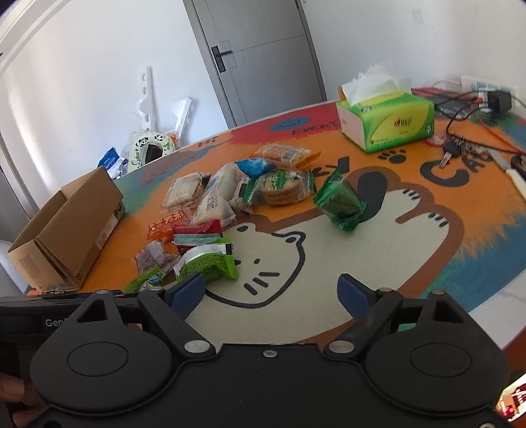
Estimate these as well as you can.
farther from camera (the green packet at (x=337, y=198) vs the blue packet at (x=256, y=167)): blue packet
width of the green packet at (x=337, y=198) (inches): 1.3
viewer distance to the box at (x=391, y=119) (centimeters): 28.5
